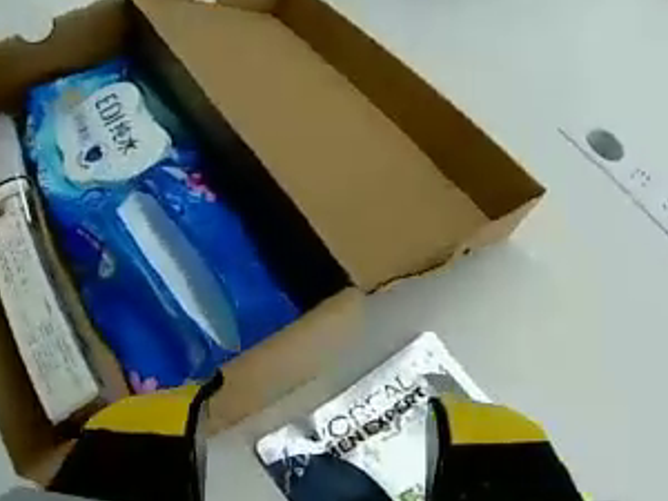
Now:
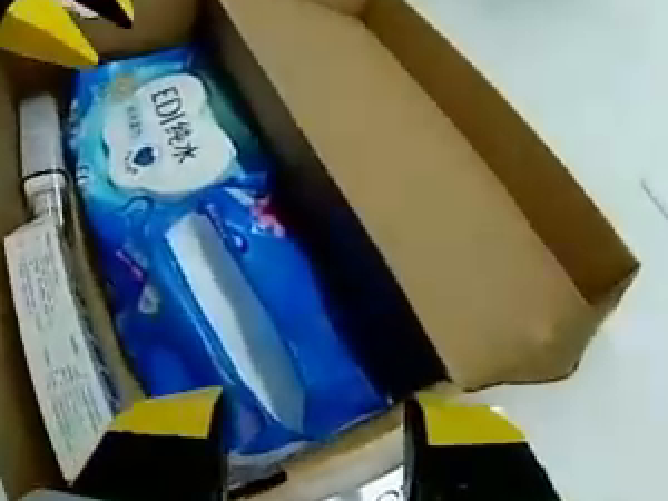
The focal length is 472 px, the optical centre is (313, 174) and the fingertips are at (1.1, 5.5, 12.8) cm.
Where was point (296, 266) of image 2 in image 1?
[227, 221]
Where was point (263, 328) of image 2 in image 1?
[203, 274]
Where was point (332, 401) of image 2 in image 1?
[261, 321]
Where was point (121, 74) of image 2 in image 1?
[67, 89]
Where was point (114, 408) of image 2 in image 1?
[86, 355]
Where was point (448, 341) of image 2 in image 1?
[352, 259]
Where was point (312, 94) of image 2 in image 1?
[227, 81]
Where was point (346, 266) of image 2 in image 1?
[268, 216]
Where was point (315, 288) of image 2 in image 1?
[243, 236]
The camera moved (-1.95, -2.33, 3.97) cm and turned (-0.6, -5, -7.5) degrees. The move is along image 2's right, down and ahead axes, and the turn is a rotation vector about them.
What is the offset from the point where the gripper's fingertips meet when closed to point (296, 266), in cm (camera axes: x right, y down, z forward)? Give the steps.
Same point in image 1: (227, 221)
Lens distortion: small
Without the rotation = (227, 221) rotated by (0.6, 5, 7.5) degrees = (264, 207)
Disparity in y = 207 - 266 = -59 px
Pixels from centre = 207 - 174 = 33 px
Depth = (focal length * move down - pixels from centre * move ahead) / disparity = (472 * (-2.33) - 33 * 3.97) / (-59) = (-1099.76 - 131.01) / (-59) = -1230.77 / (-59) = 20.9 cm
Right of the camera = (x - centre x) * depth / focal length = (296 - 313) * 20.9 / 472 = -0.8 cm
Down from the camera = (y - centre y) * depth / focal length = (266 - 174) * 20.9 / 472 = 4.1 cm
Offset = (right, down, depth) - fingertips = (-0.8, 4.1, 20.9) - (1.1, 5.5, 12.8) = (-1.9, -1.4, 8.1) cm
Between the fingers? no
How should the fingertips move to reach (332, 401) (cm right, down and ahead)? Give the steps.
Same point in image 1: (261, 321)
Lens distortion: too large to triangulate
Depth: about 16.1 cm
Right of the camera: about 0.7 cm
Down from the camera: about 8.5 cm
Offset = (right, down, depth) - fingertips = (0.7, 8.5, 16.1) - (1.1, 5.5, 12.8) = (-0.4, 3.0, 3.3) cm
Between the fingers? no
